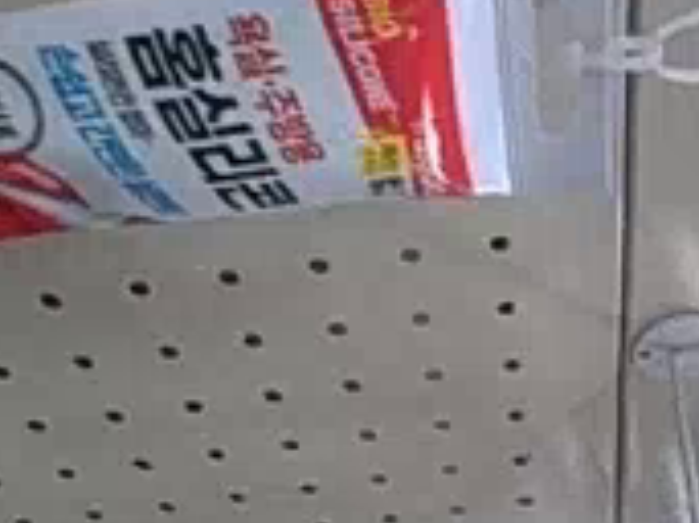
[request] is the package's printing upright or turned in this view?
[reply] It's turned sideways, with the lines of text running steeply down the picture.
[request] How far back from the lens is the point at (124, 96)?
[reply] about 5.3 inches
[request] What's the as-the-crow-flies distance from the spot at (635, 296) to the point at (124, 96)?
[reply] about 8.2 inches
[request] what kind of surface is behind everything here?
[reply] A grey panel with rows of small holes, like pegboard.
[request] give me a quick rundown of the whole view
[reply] A package with Korean text in red, black and blue on white, plus a red section, hangs in the upper left in front of a grey perforated panel. A vertical seam runs down the right side, with a clear plastic piece near the top and part of a rounded, pale or see-through item at the right edge. The picture is quite blurry.
